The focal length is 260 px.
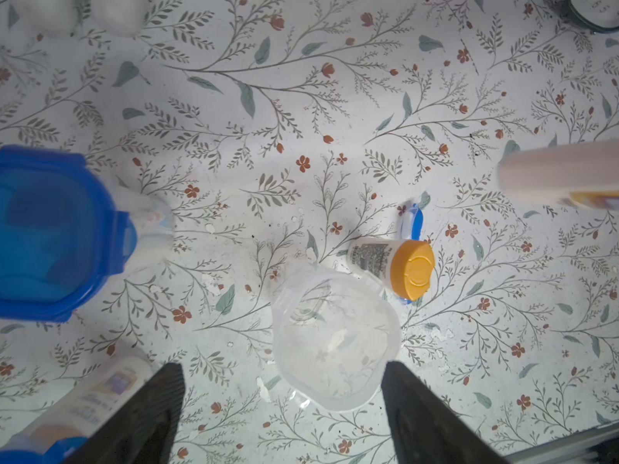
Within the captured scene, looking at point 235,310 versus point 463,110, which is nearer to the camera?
point 235,310

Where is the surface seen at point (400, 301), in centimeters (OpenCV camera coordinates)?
(10.4, 7.6, 31.4)

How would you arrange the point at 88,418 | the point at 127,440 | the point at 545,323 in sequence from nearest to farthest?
the point at 127,440 < the point at 88,418 < the point at 545,323

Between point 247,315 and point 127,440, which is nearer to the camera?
point 127,440

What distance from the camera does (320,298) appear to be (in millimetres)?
296

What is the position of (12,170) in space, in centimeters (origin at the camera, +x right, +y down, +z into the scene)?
(-15.8, -3.1, 12.5)

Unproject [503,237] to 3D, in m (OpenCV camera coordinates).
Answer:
(0.235, 0.006, 0.336)

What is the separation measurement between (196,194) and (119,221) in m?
0.136

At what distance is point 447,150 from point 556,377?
302 millimetres

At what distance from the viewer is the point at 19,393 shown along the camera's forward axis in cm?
24.5

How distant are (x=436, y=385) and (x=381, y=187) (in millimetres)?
232

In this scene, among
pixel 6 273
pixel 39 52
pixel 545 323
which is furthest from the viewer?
pixel 545 323

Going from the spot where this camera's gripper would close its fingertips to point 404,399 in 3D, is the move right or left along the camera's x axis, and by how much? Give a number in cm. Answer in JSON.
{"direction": "right", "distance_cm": 3.7}

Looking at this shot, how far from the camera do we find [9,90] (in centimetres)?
23.6

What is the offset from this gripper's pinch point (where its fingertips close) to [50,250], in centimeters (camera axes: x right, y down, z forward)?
(-13.0, -4.0, 3.2)

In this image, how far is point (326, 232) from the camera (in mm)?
298

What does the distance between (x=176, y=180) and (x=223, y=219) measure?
0.205 ft

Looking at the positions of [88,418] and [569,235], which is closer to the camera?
[88,418]

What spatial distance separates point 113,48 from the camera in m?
0.252

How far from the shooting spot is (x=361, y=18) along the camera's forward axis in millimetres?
298

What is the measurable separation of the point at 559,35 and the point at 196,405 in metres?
0.511

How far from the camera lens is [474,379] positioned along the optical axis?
0.333 metres

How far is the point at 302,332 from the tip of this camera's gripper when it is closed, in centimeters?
20.3

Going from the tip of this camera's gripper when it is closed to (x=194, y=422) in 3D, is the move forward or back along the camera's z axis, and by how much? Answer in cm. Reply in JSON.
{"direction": "back", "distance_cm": 2.6}

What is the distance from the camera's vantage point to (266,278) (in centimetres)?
28.7

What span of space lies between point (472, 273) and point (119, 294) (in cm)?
40.3

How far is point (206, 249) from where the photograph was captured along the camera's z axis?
0.275 m
